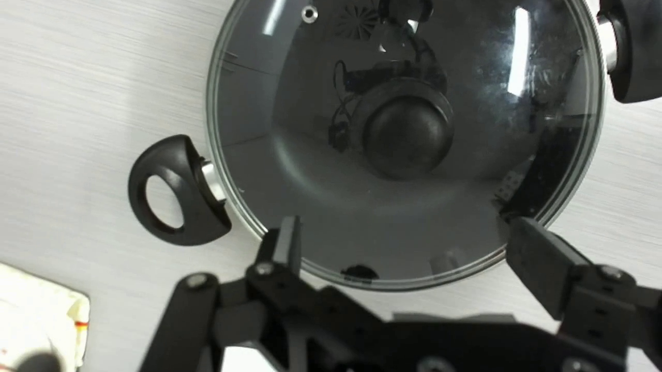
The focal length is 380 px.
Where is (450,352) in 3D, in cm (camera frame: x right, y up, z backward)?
(2.7, -3.8, -8.6)

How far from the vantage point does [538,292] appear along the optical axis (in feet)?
0.450

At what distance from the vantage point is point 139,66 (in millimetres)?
349

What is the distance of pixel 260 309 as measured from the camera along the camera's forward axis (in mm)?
113

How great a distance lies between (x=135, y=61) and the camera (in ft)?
1.140

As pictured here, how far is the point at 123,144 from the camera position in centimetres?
37.5

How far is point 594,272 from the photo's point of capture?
11.5 centimetres

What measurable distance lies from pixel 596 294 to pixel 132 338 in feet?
1.612

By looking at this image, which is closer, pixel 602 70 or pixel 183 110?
pixel 602 70

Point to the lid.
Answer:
(320, 170)

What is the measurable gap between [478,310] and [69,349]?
0.462 metres

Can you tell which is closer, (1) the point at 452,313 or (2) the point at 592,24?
(2) the point at 592,24

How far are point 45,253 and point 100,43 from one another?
24.7 centimetres

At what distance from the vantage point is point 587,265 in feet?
0.390

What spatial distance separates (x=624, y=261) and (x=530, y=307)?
99mm

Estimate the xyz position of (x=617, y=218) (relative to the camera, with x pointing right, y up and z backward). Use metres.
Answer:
(0.272, -0.029, -0.362)

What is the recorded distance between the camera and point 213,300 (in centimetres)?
10.2

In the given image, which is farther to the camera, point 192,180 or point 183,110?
point 183,110
